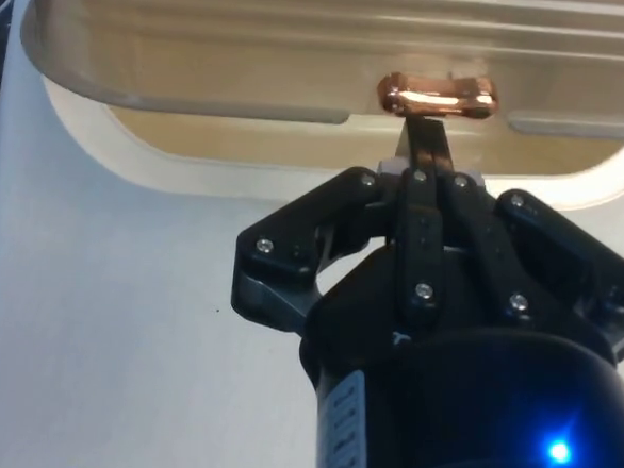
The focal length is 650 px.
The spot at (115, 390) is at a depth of 21.1 inches.
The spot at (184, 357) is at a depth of 20.9 inches.
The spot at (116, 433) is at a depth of 21.5 inches.
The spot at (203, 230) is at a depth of 19.8 inches.
